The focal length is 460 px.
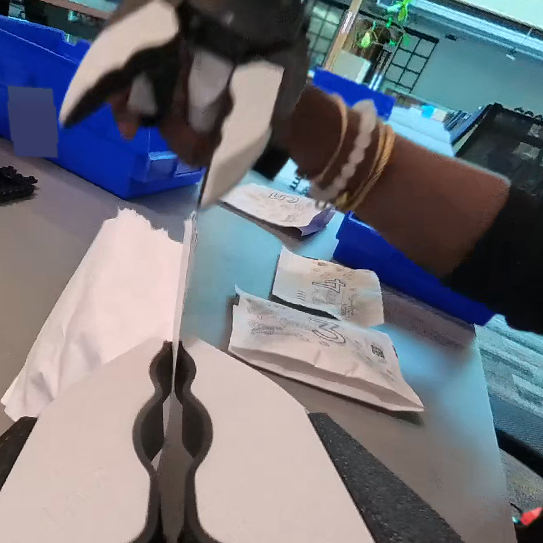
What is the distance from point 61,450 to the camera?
0.076 metres

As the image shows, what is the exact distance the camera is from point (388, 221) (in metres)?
0.435

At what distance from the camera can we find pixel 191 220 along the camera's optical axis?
0.162 m

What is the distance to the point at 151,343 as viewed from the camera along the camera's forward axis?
116 mm

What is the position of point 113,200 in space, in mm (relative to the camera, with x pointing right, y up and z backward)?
(-167, 73, -485)

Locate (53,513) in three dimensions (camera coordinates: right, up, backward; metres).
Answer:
(-0.034, -0.038, -0.063)

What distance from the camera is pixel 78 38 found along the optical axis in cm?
250.0

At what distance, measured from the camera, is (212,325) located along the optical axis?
0.340 meters

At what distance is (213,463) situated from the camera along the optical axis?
7.8 cm

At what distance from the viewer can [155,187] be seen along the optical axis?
0.541 meters

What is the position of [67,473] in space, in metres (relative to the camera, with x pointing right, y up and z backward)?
(-0.036, -0.035, -0.071)

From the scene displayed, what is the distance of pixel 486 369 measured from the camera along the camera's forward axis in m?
2.485
